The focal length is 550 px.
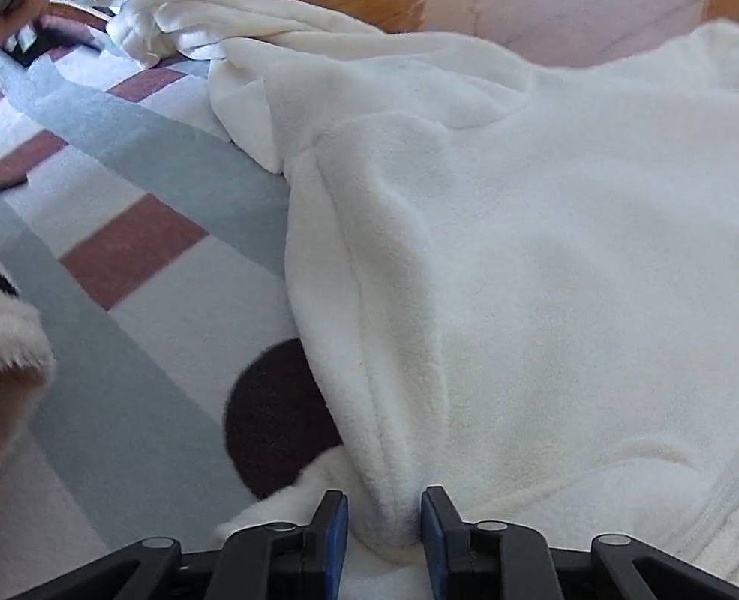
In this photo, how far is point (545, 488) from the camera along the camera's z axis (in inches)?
5.55

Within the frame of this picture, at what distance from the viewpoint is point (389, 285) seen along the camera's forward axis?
0.17 m

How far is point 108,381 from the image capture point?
21.4 centimetres

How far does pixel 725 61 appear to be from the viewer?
1.225 ft

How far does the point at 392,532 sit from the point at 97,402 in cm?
14.7

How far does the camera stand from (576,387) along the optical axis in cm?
16.8

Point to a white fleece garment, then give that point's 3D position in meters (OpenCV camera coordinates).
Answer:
[575, 278], at (0.080, -0.010, 0.208)

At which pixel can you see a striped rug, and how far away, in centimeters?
(124, 248), 27.1 centimeters

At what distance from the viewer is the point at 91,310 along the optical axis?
9.59 inches

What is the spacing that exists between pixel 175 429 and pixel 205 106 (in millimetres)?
256

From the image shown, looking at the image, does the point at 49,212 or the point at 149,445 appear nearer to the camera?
the point at 149,445

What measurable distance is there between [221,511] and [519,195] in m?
0.17

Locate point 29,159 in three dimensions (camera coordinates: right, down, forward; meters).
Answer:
(-0.255, -0.116, 0.356)

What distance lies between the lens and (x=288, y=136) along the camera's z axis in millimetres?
289

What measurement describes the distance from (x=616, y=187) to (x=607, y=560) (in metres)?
0.22

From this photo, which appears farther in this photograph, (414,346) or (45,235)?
(45,235)

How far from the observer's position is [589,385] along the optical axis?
169 mm

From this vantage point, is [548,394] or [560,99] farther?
[560,99]

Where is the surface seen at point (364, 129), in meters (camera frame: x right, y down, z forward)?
(-0.002, -0.070, 0.220)
